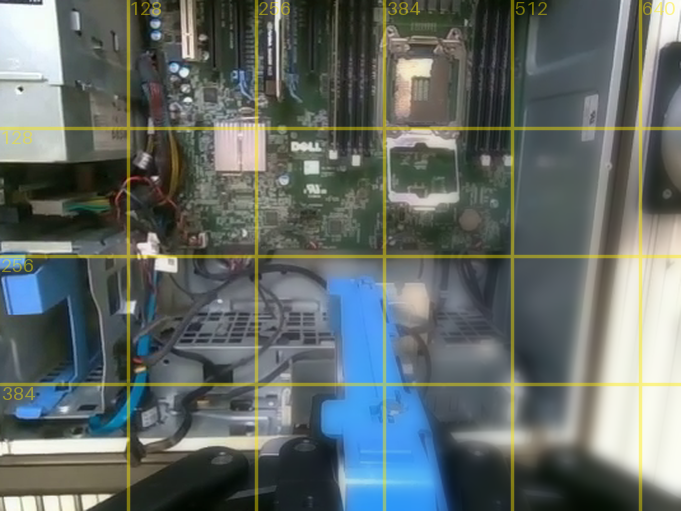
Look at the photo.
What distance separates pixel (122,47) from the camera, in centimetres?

approx. 38.3cm

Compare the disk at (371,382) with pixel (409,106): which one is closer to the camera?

the disk at (371,382)

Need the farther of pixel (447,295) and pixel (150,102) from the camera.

pixel (447,295)

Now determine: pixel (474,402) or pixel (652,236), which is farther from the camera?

pixel (652,236)

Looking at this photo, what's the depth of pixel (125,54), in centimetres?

approx. 38.6cm

